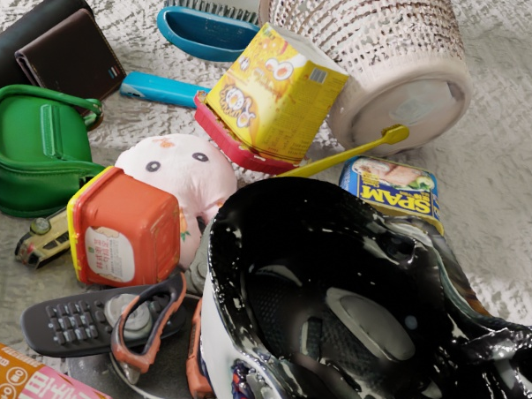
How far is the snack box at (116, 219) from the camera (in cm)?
68.4
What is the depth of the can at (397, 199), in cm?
80.5
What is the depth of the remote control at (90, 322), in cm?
62.7
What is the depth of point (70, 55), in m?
0.871
